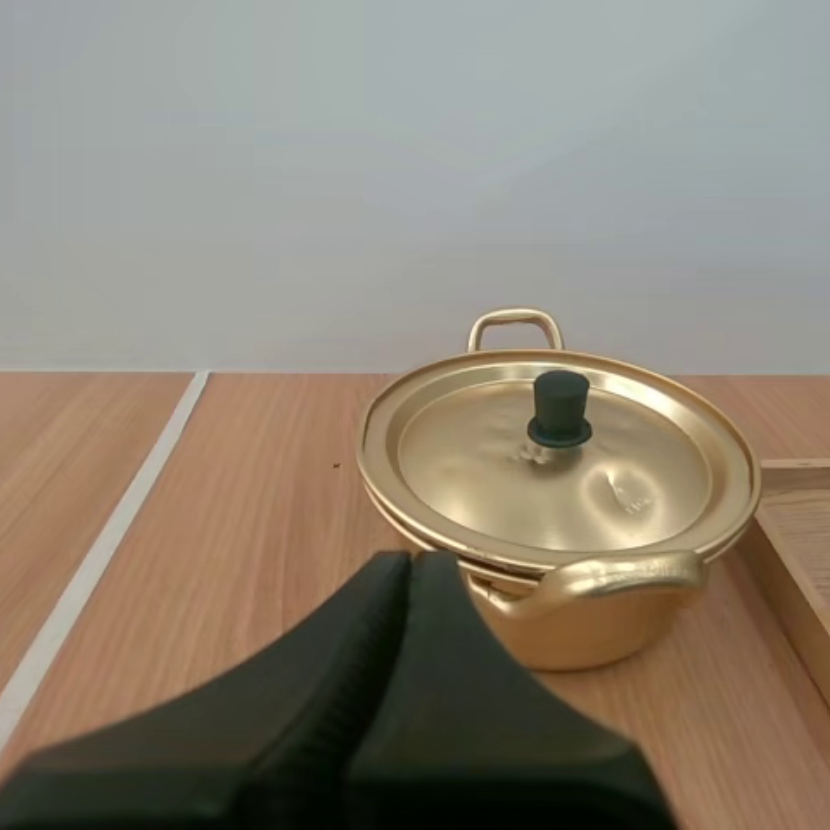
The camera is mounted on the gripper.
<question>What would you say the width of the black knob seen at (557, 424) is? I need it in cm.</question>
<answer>Around 2.1cm</answer>
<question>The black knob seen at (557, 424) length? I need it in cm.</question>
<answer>Around 3.2cm</answer>
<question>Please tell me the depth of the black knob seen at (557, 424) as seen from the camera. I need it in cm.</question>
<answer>Around 27.6cm</answer>
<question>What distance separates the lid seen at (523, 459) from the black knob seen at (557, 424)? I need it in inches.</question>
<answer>Around 0.8in</answer>
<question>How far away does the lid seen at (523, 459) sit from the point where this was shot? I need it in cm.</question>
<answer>Around 27.0cm</answer>
